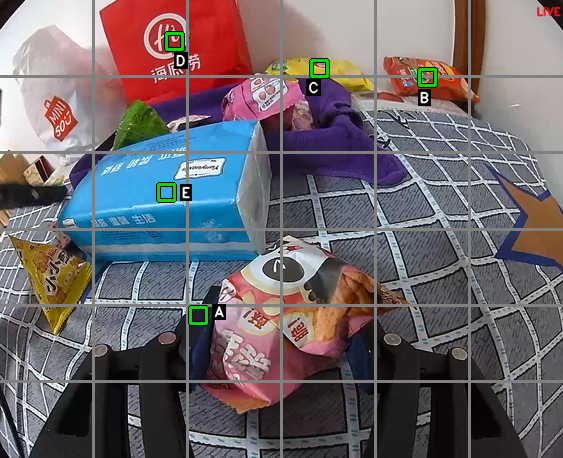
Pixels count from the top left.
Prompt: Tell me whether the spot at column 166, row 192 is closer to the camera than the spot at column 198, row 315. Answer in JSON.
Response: {"result": false}

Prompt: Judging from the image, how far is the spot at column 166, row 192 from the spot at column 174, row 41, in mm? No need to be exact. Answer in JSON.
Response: {"result_mm": 336}

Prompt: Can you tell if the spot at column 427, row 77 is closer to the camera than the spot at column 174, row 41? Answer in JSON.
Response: {"result": false}

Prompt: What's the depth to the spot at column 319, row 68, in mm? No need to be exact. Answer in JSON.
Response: {"result_mm": 326}

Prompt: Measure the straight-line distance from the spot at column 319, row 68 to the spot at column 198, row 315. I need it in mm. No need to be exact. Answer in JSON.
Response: {"result_mm": 394}

